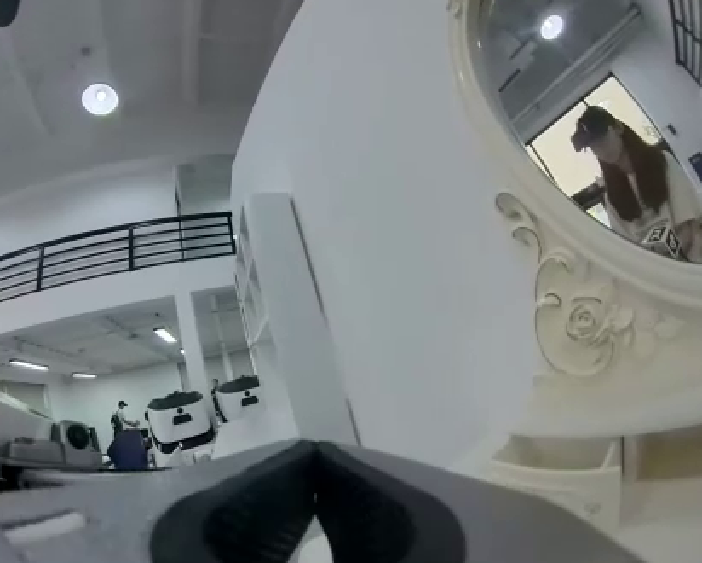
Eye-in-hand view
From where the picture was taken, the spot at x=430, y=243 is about 60 centimeters away.
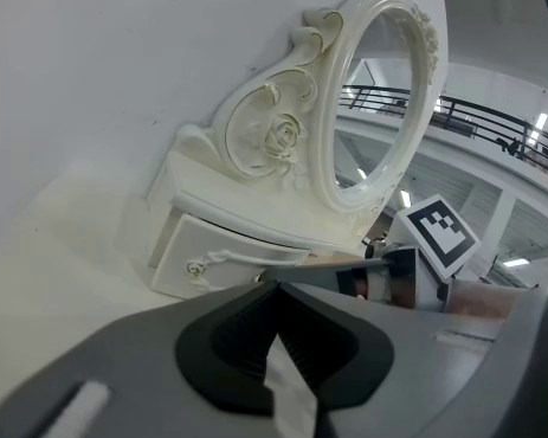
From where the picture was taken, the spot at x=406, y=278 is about 11 centimeters away.
